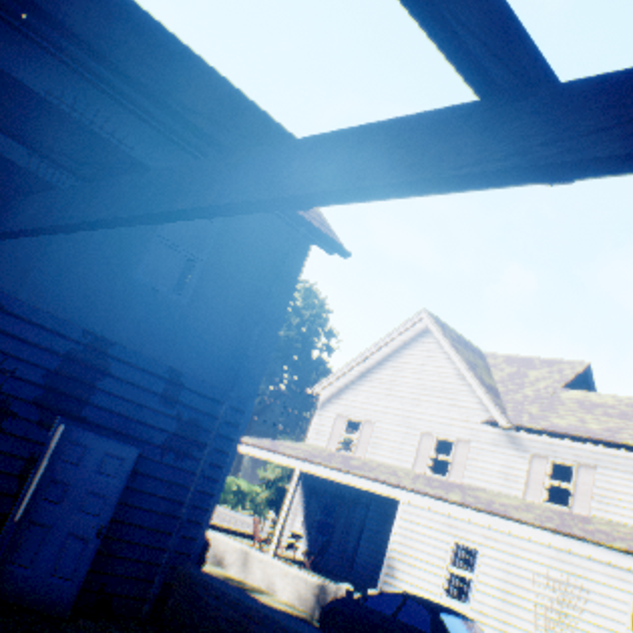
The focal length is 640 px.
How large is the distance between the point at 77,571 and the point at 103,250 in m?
4.39

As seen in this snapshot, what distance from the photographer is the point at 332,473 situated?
23230 mm

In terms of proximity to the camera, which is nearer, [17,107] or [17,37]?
[17,107]

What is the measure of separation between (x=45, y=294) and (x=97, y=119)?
2700mm

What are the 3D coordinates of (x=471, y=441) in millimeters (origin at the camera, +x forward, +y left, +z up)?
(25760, -6132, -4666)

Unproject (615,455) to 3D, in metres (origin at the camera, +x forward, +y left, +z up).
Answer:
(21.83, -10.11, -4.51)

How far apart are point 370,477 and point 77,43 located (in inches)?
844

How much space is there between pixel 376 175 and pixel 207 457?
10614 millimetres

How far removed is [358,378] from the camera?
102 feet

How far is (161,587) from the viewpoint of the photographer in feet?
36.4

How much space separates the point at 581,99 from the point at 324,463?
77.2 feet

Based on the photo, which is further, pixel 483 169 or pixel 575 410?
pixel 575 410

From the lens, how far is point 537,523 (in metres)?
17.8

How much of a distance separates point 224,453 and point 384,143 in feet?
35.9

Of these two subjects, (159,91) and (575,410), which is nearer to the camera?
(159,91)

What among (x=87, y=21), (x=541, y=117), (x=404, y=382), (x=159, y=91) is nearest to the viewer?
(x=541, y=117)

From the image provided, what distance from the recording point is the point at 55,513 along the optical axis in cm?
963

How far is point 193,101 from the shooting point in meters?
1.55

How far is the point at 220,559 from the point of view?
23.1 metres

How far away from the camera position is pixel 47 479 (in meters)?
9.68

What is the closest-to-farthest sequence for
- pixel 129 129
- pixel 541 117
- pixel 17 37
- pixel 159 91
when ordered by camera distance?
pixel 541 117 < pixel 159 91 < pixel 17 37 < pixel 129 129

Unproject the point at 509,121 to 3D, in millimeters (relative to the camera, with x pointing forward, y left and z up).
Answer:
(1026, -327, 331)

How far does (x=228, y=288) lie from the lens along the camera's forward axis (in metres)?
11.6
